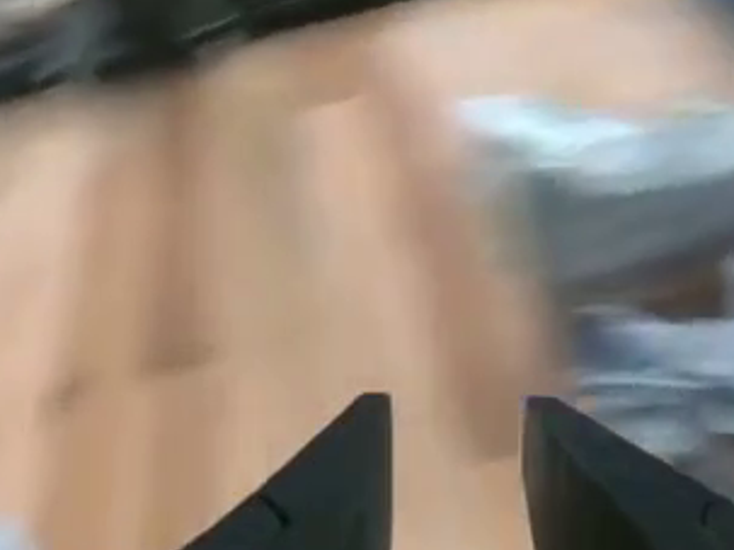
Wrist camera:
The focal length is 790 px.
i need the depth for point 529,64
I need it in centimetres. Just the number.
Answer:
47.9
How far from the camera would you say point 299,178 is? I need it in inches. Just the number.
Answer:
17.5
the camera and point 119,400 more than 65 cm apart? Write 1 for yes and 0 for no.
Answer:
0
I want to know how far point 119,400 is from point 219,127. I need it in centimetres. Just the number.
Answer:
20.5
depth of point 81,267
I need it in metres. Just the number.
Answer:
0.426
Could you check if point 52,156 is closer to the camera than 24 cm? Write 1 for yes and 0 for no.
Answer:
0
